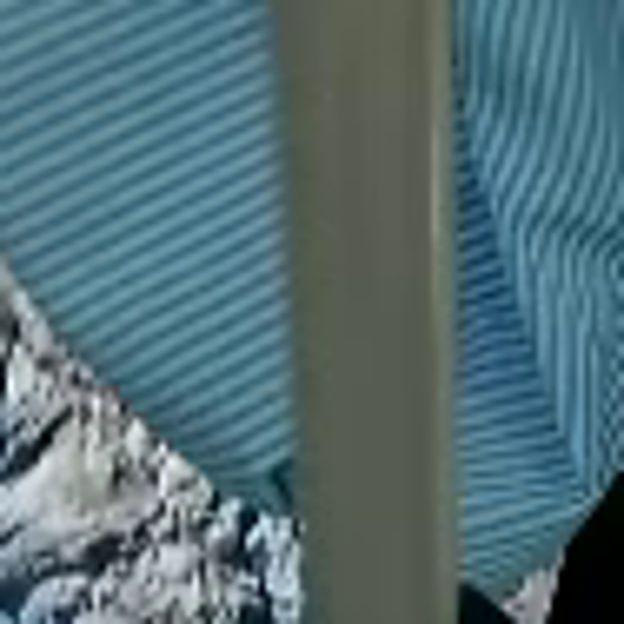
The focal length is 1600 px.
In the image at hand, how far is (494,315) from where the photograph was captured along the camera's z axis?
0.368 meters

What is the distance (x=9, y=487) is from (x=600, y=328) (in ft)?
0.490

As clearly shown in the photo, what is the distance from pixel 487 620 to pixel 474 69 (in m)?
0.229

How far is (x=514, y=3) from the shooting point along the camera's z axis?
1.187 ft

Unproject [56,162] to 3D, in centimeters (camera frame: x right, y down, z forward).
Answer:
(-5.7, -3.4, 36.6)

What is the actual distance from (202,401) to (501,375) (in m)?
0.069

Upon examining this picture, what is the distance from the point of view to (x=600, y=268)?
377 mm

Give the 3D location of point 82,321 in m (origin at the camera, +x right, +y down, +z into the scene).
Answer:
(-0.052, 0.002, 0.366)

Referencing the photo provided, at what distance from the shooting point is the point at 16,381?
39.4 centimetres

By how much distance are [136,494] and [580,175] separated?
13.3cm

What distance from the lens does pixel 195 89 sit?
1.198 ft

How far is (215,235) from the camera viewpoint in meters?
0.365

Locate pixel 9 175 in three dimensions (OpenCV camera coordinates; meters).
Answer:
(-0.068, -0.031, 0.367)

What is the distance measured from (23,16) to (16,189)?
38mm

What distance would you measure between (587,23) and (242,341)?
0.356 ft

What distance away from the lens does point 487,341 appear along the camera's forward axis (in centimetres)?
36.9

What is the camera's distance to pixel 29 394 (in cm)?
39.4

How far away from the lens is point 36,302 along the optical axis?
36.8cm
